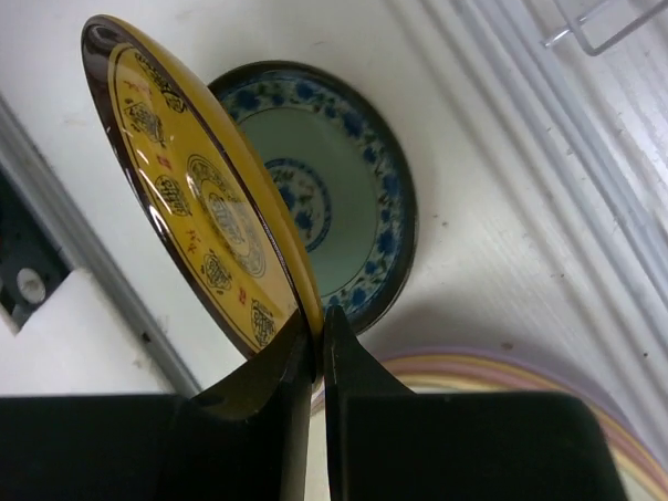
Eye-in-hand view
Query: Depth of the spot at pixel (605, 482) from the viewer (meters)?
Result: 0.030 m
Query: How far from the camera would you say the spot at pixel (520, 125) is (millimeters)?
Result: 193 mm
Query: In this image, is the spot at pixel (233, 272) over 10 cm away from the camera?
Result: yes
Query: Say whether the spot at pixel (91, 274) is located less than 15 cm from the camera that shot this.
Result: no
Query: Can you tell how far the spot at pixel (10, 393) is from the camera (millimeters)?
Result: 420 mm
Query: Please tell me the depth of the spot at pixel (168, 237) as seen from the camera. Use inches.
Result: 8.2 in
